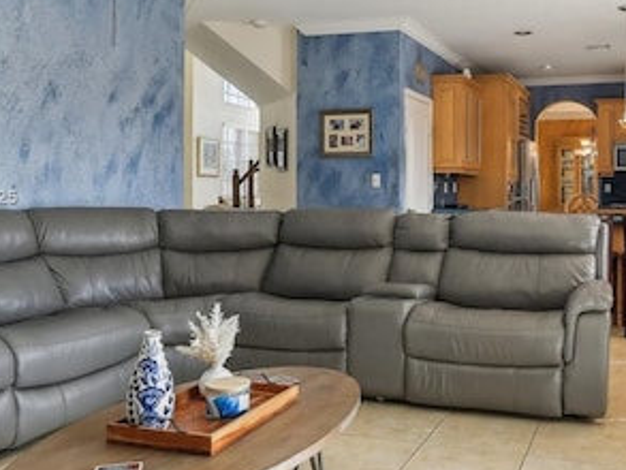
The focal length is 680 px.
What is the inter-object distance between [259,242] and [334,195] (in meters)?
2.16

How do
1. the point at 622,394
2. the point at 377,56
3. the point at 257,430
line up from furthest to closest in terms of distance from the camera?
1. the point at 377,56
2. the point at 622,394
3. the point at 257,430

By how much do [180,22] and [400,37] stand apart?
196cm

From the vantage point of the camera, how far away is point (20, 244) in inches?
146

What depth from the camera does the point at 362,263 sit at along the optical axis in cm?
408

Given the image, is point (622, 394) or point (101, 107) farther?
point (101, 107)

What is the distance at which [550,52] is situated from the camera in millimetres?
7089

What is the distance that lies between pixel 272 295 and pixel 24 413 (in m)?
1.51

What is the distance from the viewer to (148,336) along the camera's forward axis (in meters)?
1.98

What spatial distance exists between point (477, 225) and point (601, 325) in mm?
1042

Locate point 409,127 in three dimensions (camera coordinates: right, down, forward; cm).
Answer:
(93, -103, 631)

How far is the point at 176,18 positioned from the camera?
524cm

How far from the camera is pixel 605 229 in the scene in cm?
361

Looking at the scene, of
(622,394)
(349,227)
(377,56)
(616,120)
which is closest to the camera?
(622,394)

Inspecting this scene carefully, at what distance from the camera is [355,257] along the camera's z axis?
414 cm

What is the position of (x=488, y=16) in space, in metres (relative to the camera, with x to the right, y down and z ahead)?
(1.55, -1.94, 5.72)

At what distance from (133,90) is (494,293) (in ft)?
9.30

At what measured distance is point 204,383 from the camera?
209 cm

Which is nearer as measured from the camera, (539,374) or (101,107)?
(539,374)

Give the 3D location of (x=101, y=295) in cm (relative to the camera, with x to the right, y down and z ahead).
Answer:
(-112, 32, 398)

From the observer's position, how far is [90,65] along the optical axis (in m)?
4.51

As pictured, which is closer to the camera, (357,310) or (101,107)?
(357,310)

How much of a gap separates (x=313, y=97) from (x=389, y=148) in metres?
0.93
